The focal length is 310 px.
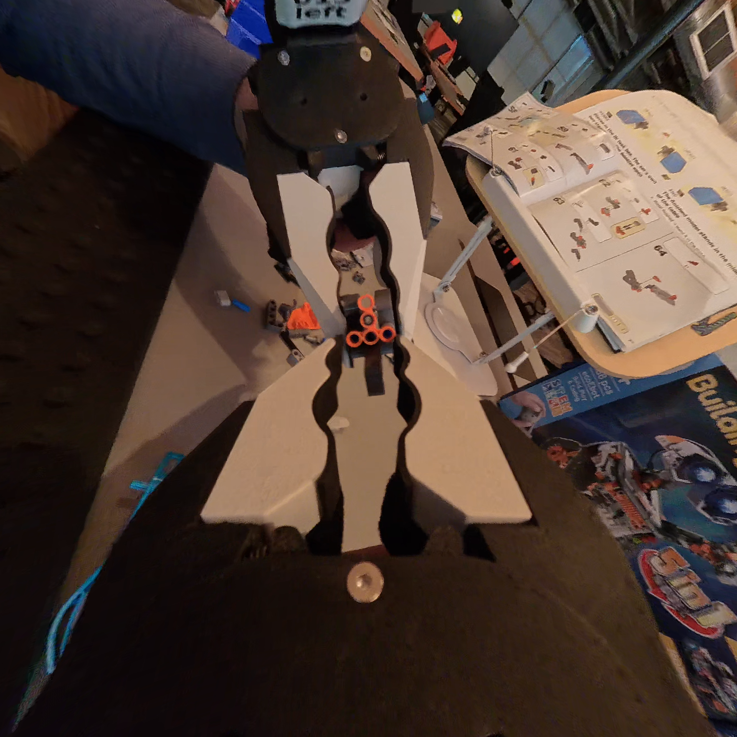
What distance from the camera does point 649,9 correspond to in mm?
4151

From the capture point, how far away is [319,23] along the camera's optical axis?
0.142 m

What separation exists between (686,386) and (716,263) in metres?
0.127

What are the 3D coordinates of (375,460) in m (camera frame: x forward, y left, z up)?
(0.283, -0.006, -0.085)

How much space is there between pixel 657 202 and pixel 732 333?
0.513ft

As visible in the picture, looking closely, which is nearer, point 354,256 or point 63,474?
point 63,474

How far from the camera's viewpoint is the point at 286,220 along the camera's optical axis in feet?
0.506

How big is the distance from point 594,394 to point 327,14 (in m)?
0.411

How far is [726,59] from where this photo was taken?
3.655 meters

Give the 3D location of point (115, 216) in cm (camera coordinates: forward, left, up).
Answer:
(22.5, 18.4, 11.1)

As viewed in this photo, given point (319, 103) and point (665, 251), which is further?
point (665, 251)

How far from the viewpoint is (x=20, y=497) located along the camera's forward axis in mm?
135

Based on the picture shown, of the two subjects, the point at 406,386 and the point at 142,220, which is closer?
the point at 406,386

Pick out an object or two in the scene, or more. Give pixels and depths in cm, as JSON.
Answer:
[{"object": "open instruction booklet", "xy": [598, 207], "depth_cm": 33.1}]

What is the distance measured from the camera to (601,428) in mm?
347

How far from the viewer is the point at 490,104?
2142 mm

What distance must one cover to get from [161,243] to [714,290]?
493 mm

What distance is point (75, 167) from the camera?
225 mm
